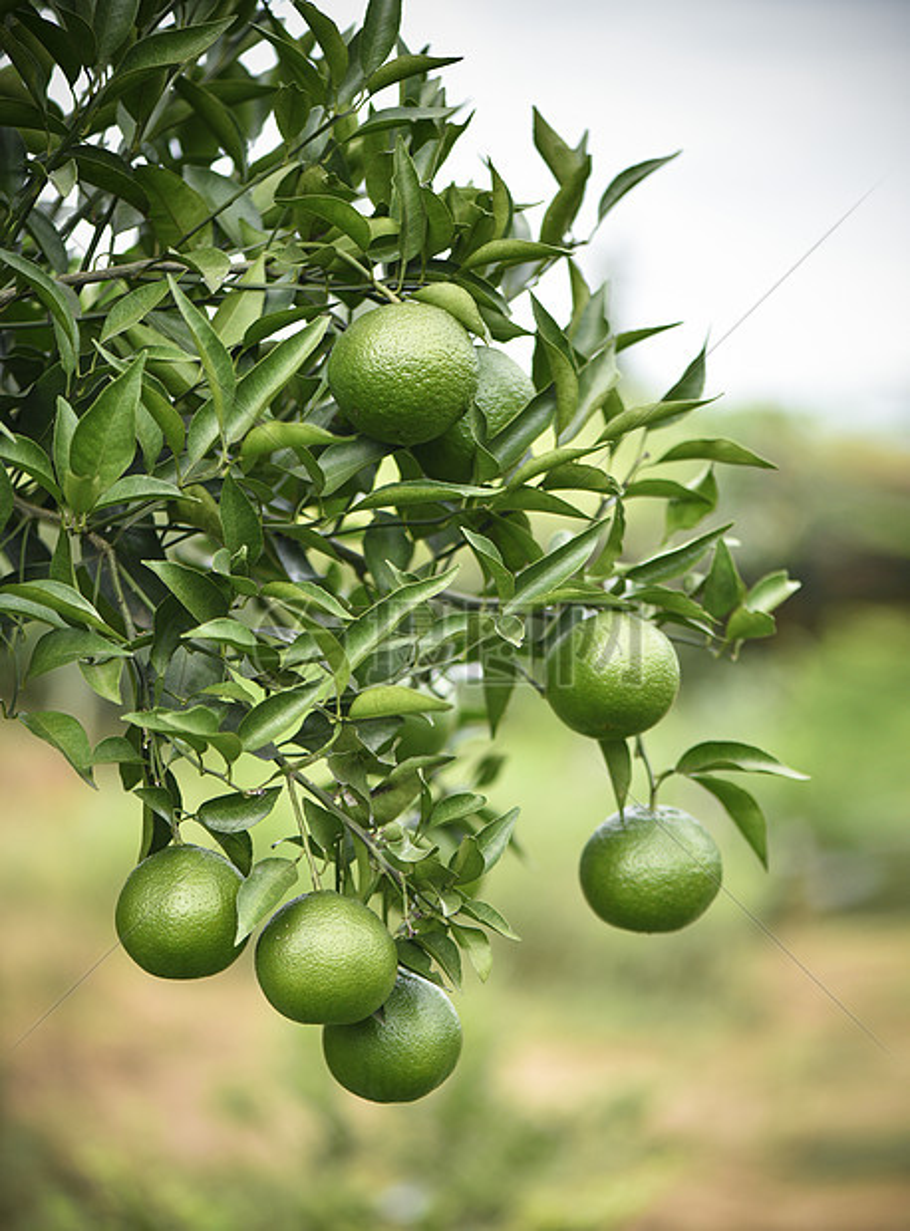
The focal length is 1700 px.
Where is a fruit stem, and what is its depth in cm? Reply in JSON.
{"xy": [303, 826], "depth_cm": 68.1}
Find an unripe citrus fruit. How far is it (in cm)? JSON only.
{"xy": [404, 372], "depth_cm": 68.6}
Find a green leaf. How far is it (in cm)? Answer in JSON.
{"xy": [209, 354], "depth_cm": 66.4}
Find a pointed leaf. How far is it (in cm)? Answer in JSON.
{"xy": [734, 761], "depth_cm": 83.6}
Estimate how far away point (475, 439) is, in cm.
73.5
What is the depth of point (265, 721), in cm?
67.3
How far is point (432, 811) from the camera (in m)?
0.732
